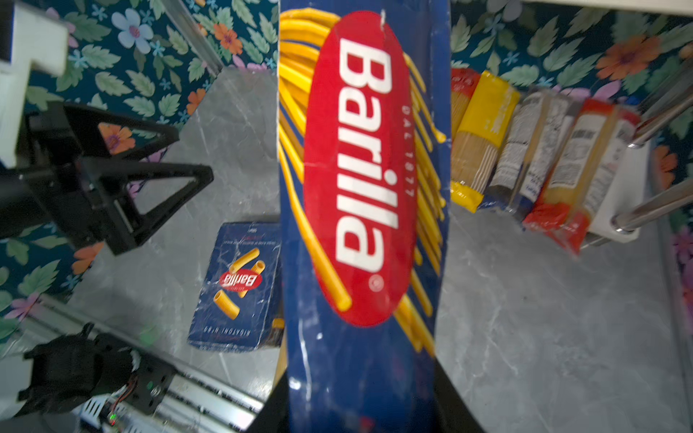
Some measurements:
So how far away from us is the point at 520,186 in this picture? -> approximately 37.8cm
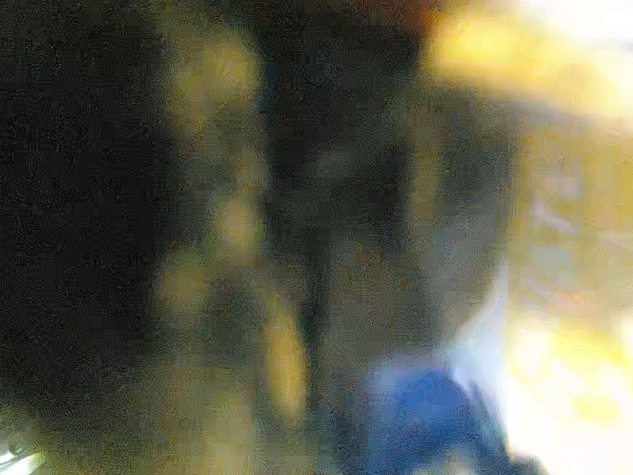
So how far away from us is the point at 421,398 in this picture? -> approximately 7.9cm
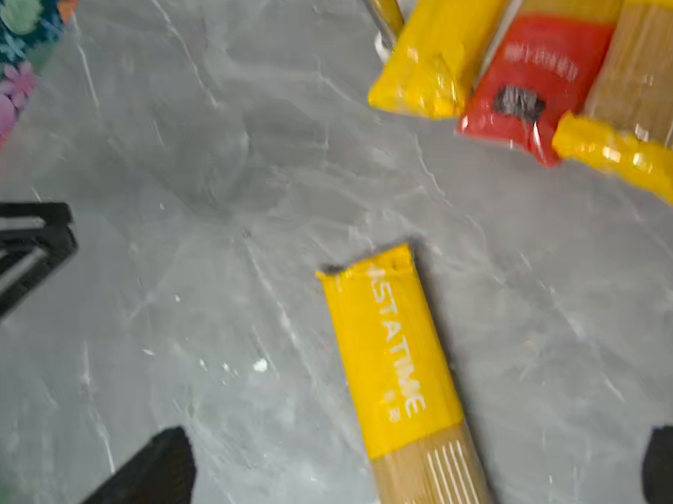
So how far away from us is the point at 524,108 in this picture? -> approximately 32.5cm
